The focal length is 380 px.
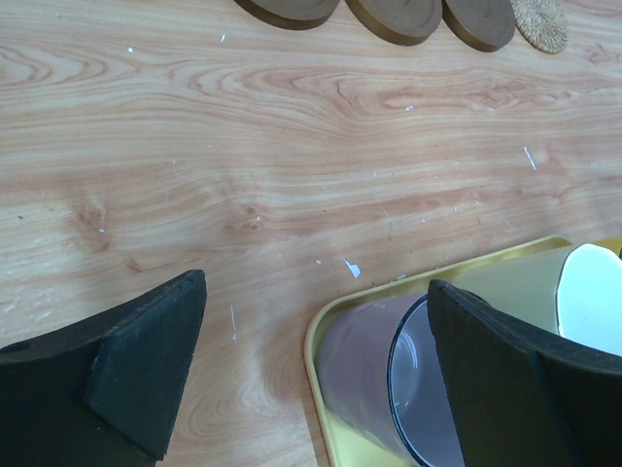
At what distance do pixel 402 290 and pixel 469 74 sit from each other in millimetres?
245

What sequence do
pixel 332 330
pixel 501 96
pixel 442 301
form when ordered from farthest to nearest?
pixel 501 96, pixel 332 330, pixel 442 301

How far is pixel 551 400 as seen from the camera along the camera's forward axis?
0.070 meters

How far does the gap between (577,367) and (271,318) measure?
0.635ft

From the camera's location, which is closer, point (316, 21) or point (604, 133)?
point (316, 21)

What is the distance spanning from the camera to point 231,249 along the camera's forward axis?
0.789 feet

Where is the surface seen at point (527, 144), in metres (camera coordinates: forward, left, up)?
(0.398, -0.222, 0.098)

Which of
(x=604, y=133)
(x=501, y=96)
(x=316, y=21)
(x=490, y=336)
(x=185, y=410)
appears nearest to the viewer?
(x=490, y=336)

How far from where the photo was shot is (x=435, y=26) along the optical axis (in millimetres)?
356

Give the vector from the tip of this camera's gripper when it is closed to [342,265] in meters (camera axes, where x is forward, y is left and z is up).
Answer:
(0.123, -0.019, -0.002)

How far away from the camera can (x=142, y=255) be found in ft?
0.713

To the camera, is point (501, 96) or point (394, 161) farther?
point (501, 96)

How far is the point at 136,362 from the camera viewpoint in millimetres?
95

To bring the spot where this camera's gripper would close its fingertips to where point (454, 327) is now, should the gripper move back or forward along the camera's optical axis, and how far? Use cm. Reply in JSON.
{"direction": "back", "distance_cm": 3.0}

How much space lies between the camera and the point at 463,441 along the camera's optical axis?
11.2cm

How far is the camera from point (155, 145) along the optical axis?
0.234 m

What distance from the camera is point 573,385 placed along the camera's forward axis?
6.4 centimetres

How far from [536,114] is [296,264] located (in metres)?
0.342

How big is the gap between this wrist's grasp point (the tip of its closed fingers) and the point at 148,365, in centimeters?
6.8

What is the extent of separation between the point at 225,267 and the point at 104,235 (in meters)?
0.070

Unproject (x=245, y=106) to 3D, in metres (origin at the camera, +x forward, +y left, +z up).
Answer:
(0.267, 0.050, 0.092)

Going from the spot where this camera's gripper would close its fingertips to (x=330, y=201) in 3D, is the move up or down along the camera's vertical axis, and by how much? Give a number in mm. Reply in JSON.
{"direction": "up", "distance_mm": 44}

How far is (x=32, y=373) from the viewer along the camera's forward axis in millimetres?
60

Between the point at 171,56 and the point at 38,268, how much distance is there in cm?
15.5

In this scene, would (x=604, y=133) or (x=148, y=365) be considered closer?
(x=148, y=365)

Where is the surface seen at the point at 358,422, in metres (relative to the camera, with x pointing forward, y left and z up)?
(0.202, -0.022, -0.099)

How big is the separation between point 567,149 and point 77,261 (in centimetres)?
48.5
